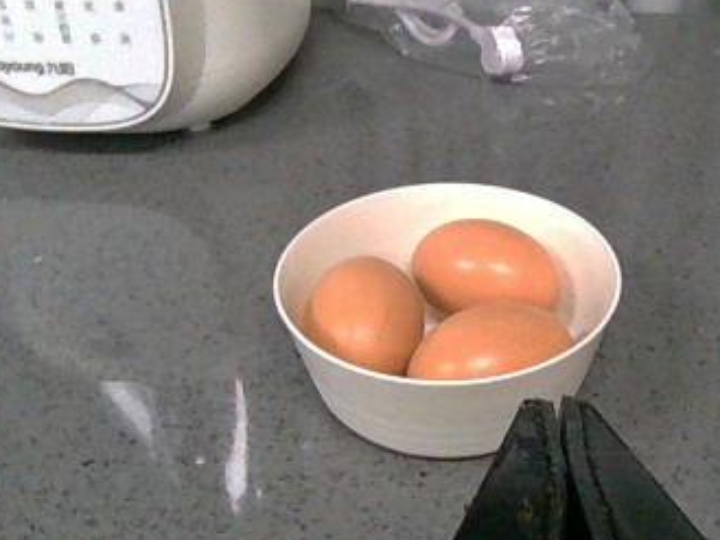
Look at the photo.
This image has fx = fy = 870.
The point at [392, 329] nearer to the lens than the point at [49, 294]?
[A] No [B] Yes
Answer: B
Is the point at [287, 475] farther from the camera than the point at [49, 134], or is it the other way around?
[A] the point at [49, 134] [B] the point at [287, 475]
Answer: A
Range to the point at [672, 81]?
[A] 118.5 cm [B] 54.9 cm [C] 255.8 cm
Answer: B
What's the range from the camera to the point at [388, 160]?
[A] 22.6 cm [B] 47.5 cm [C] 100.0 cm [D] 10.8 cm
Answer: B
For this image, is the point at [268, 523] less than 39 cm away from the camera?
[A] No [B] Yes
Answer: B
Please compute the straight-line distance between the point at [49, 134] and the point at [287, 475].
[A] 31.6 cm [B] 59.3 cm [C] 16.8 cm [D] 111.3 cm
Answer: A
Kindly provide the distance between the point at [268, 523] and the point at [49, 294].
[A] 8.3 cm [B] 16.8 cm
Answer: B
For the log: distance between the point at [672, 81] and the point at [388, 160]?
[A] 21.3 cm [B] 10.6 cm
Answer: A
